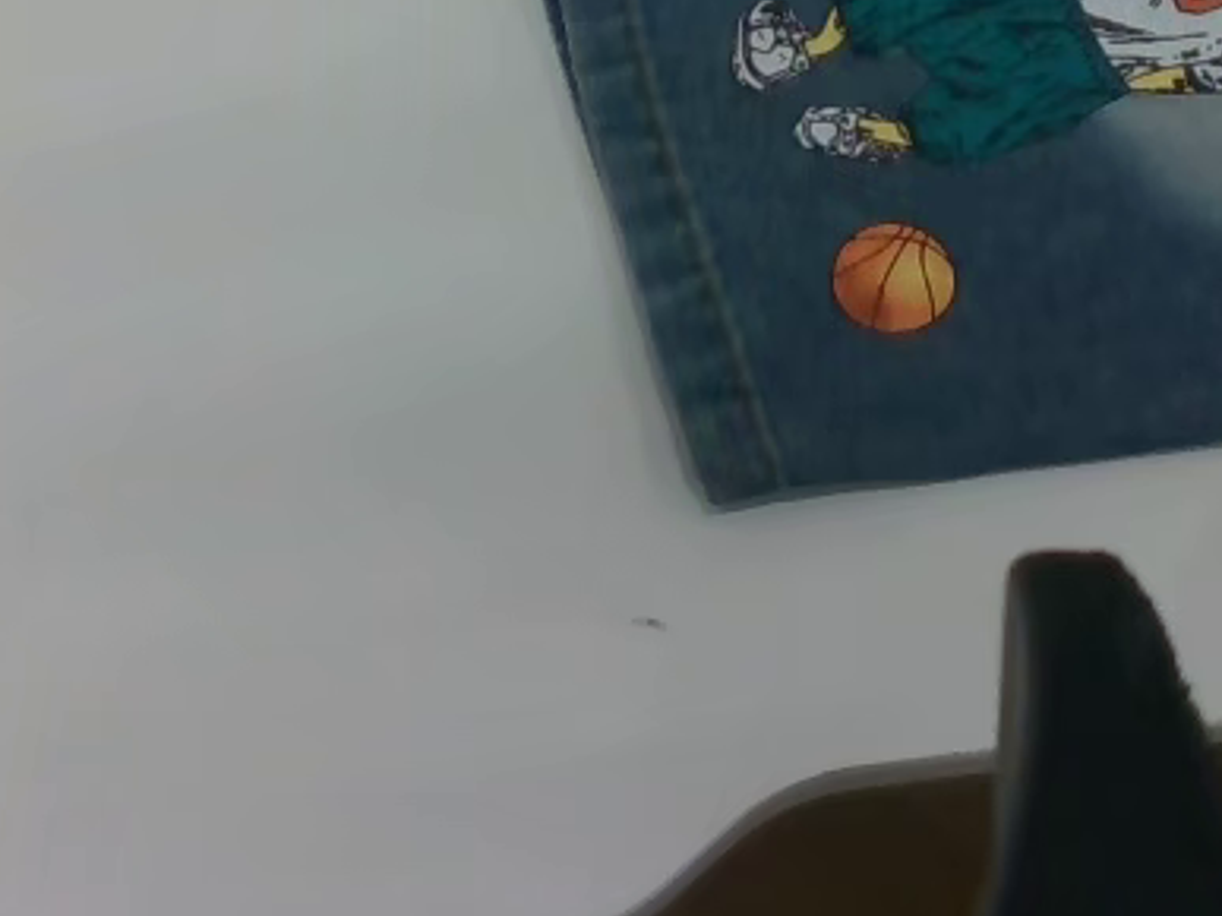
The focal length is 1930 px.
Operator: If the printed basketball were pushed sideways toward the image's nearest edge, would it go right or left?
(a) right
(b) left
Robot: (a) right
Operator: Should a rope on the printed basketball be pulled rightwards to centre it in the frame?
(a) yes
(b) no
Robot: (b) no
